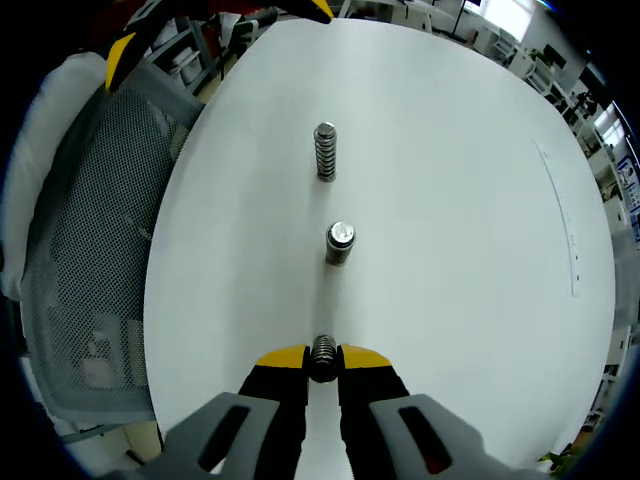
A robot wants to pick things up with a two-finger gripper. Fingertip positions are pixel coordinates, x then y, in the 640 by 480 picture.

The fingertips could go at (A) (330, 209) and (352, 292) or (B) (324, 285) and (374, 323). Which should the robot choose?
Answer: A

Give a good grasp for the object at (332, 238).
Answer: [[309, 244], [366, 254]]

